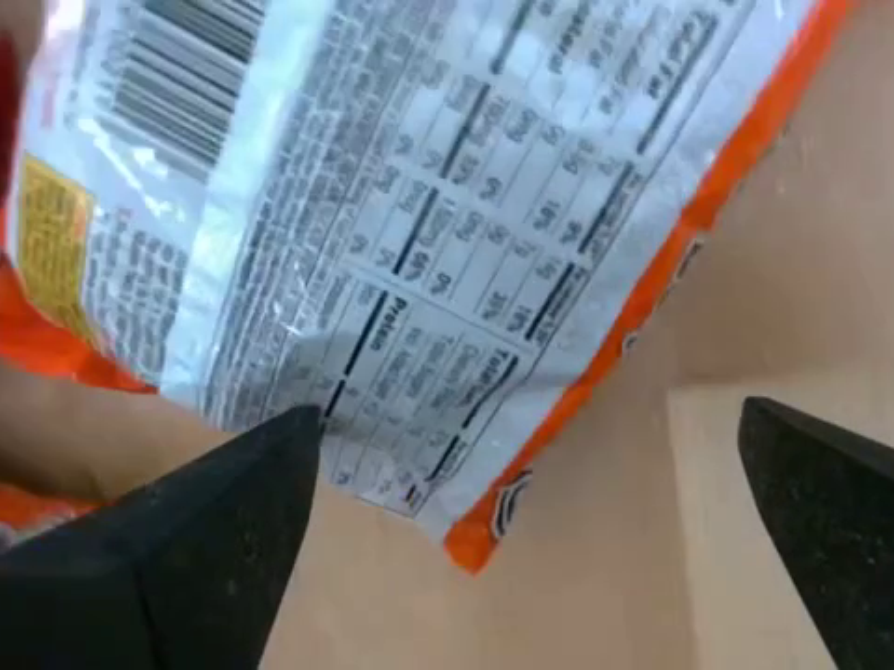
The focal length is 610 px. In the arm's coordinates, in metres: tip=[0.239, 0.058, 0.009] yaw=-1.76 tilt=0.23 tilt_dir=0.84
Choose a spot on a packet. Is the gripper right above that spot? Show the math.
Packet: pixel (364, 205)
Where the gripper would land: (532, 440)
Gap right in the picture ≈ -0.023 m
Gap up in the picture ≈ 0.041 m
Picture right, in the arm's axes = (cos(yaw), sin(yaw)) = (cos(-1.76), sin(-1.76)) = (-0.188, -0.982)
Picture up, in the arm's axes = (-sin(yaw), cos(yaw)) = (0.982, -0.188)
Move = gap right × picture right + gap up × picture up = -0.023 × (-0.188, -0.982) + 0.041 × (0.982, -0.188) = (0.045, 0.015) m
New position = tip + move = (0.239, 0.058) + (0.045, 0.015) = (0.284, 0.073) m
Distance to move = √(0.045² + 0.015²) = 0.047 m
Lined up (within 0.02 m)? 0.047 ≥ 0.02, so no
